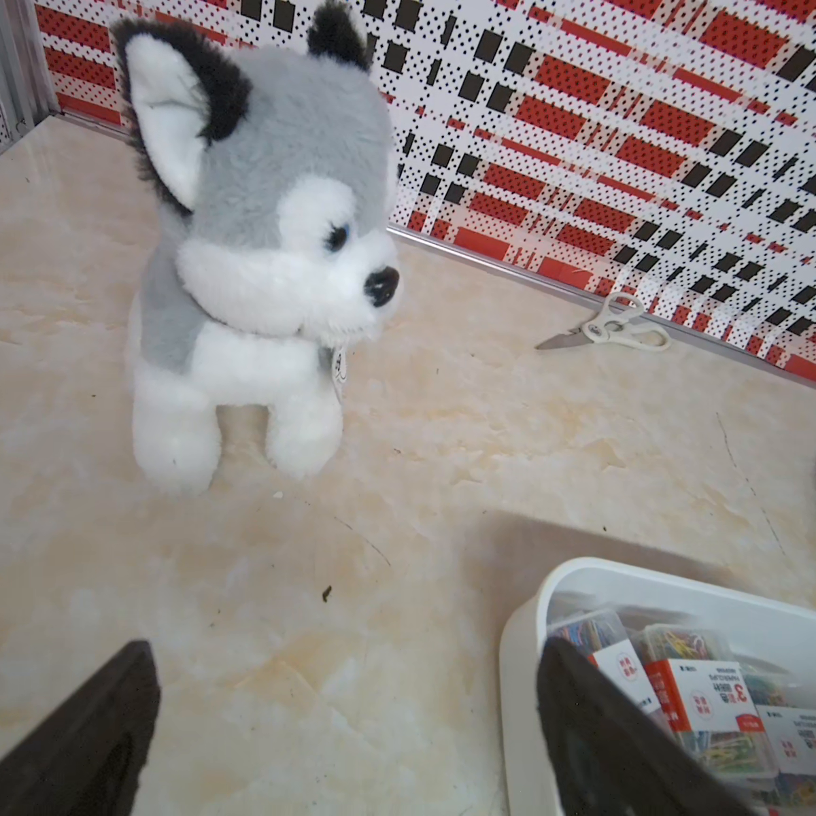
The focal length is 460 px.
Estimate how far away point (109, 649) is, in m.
0.242
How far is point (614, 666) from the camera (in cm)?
24.9
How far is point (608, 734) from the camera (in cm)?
7.0
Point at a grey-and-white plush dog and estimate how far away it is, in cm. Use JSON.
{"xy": [262, 134], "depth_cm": 15.8}
